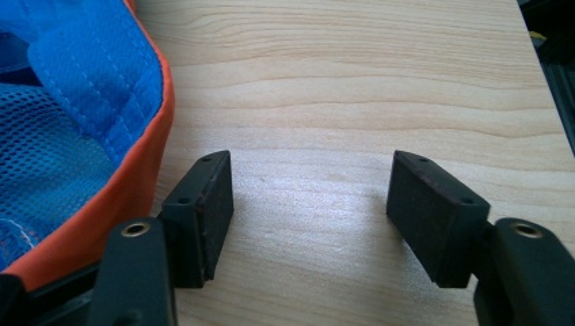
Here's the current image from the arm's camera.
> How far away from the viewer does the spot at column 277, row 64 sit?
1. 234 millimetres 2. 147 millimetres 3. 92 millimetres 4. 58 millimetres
2. 147 millimetres
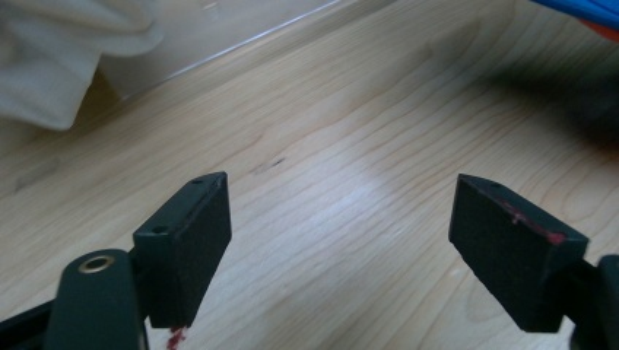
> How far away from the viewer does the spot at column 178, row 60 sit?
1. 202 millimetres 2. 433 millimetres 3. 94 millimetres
1. 202 millimetres
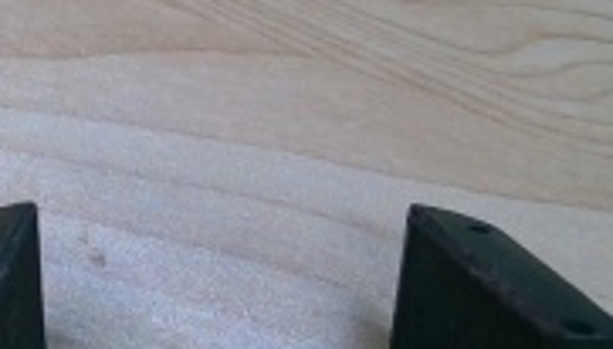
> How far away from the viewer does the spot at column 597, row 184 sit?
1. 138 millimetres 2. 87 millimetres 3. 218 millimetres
1. 138 millimetres
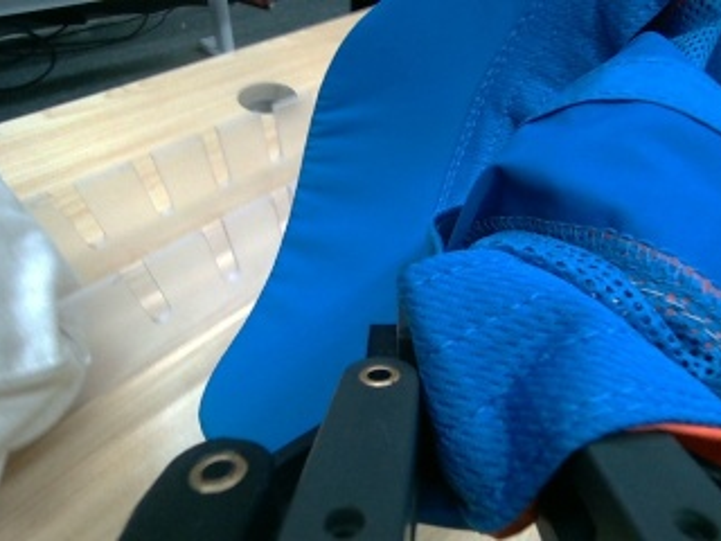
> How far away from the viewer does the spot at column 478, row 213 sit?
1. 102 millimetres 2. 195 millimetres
1. 102 millimetres
